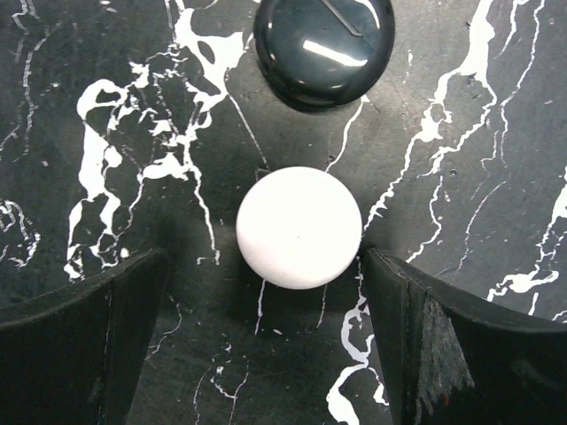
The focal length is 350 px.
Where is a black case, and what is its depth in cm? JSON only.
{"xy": [323, 50], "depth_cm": 11.7}
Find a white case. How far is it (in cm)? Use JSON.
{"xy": [299, 227], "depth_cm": 13.2}
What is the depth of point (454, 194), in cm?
14.5
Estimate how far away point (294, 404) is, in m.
0.174
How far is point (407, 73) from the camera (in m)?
0.135
